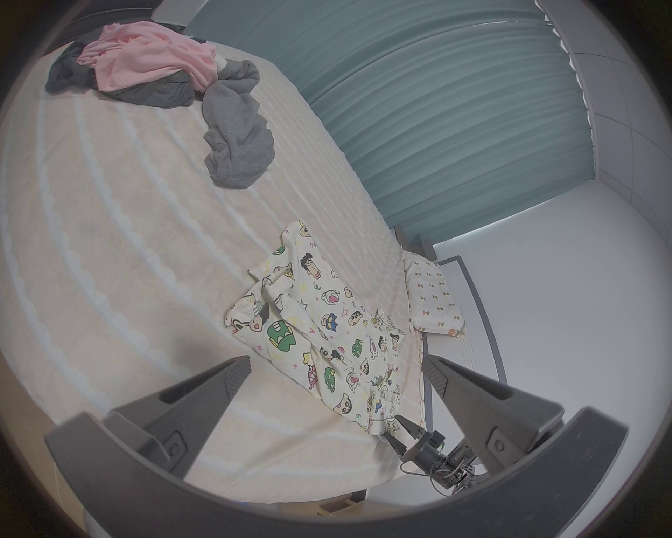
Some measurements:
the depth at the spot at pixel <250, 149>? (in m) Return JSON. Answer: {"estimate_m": 0.290}
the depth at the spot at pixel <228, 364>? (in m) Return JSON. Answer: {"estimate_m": 0.075}
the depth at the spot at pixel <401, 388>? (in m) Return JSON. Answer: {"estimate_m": 0.576}
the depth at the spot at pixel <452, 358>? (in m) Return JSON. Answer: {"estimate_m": 0.918}
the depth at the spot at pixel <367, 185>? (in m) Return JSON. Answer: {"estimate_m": 1.483}
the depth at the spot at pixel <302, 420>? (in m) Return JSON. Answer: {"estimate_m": 0.232}
